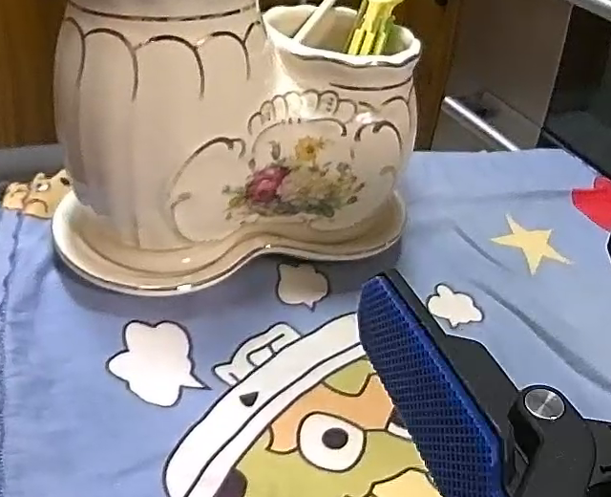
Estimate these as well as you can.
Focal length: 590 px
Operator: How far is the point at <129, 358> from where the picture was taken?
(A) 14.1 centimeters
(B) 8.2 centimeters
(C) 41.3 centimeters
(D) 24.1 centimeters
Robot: D
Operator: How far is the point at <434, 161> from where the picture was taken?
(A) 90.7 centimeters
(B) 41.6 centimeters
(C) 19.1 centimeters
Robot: B
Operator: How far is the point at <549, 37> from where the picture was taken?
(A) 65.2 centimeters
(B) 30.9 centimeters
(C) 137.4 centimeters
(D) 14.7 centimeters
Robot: A
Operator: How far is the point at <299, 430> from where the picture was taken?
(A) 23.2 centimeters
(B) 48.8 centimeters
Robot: A
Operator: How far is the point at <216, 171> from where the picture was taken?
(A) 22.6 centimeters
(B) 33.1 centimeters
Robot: A
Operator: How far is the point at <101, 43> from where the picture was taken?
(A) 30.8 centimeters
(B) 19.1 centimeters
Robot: B
